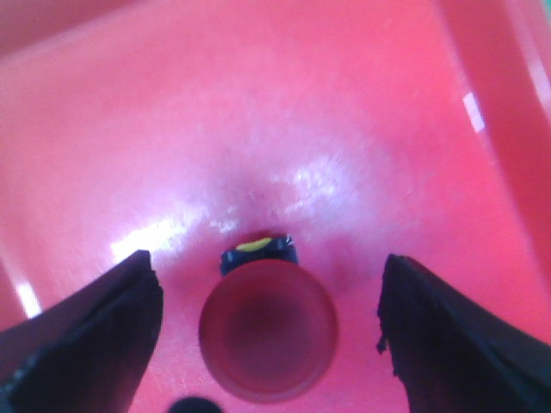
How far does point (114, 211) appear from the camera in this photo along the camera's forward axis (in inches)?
7.34

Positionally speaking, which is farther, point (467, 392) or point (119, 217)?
point (119, 217)

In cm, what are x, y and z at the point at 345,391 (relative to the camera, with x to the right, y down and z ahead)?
(3.1, 9.1, 18.9)

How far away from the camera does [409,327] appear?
0.323ft

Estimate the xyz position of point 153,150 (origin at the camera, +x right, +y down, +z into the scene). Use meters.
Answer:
(-0.054, -0.017, 0.188)

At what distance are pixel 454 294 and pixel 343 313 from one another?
0.106 meters

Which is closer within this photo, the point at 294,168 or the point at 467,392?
the point at 467,392

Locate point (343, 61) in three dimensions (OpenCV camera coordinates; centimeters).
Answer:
(3.1, -5.7, 19.1)

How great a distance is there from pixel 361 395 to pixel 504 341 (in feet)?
0.439

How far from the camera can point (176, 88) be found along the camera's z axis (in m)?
0.189

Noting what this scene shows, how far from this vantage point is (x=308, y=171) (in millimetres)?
189

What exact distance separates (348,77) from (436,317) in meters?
0.129

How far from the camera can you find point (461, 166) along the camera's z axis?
191 millimetres

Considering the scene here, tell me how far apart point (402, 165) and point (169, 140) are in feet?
0.345

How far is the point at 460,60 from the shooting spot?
0.614 ft

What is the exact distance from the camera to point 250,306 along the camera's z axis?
0.115 meters

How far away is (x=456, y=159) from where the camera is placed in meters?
0.191

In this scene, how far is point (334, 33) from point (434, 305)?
5.51 inches

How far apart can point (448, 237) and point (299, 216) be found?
0.222ft

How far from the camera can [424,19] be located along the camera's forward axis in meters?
0.191
